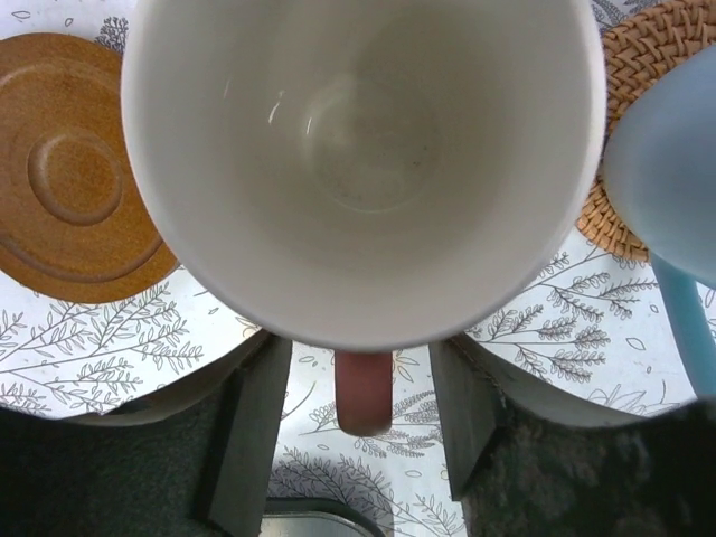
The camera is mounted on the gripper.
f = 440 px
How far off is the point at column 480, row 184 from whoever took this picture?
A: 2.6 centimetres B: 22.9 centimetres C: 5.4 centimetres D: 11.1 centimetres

D

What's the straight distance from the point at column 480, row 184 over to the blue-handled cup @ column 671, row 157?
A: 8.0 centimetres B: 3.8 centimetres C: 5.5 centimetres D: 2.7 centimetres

C

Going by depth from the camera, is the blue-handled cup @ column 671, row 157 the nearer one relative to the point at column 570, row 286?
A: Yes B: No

A

